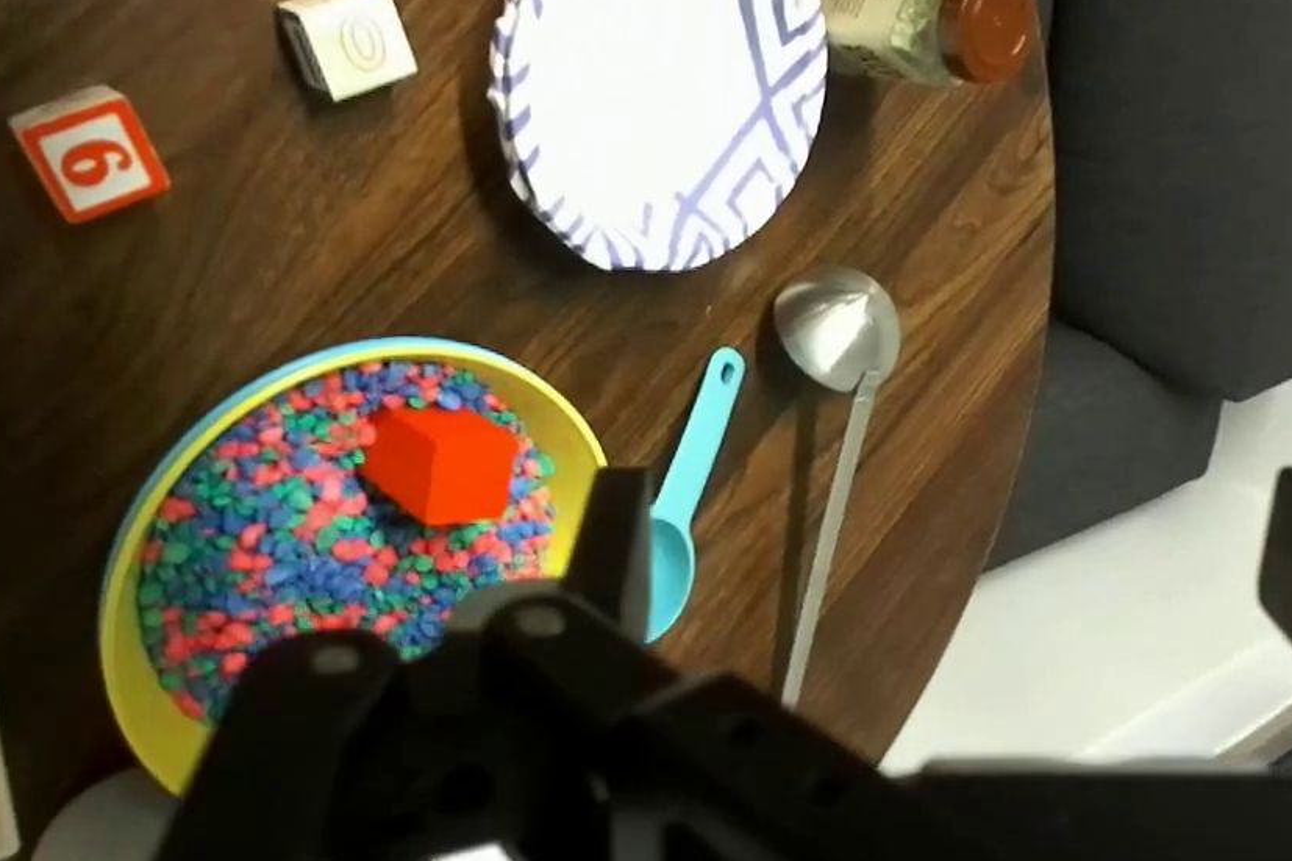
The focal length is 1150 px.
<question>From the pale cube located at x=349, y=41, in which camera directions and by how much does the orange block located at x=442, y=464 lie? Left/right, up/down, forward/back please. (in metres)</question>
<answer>right 0.032, then down 0.137, then back 0.006</answer>
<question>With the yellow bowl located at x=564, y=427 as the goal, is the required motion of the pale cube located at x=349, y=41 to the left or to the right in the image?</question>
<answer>right</answer>
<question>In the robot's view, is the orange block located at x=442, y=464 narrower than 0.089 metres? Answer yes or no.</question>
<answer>yes</answer>
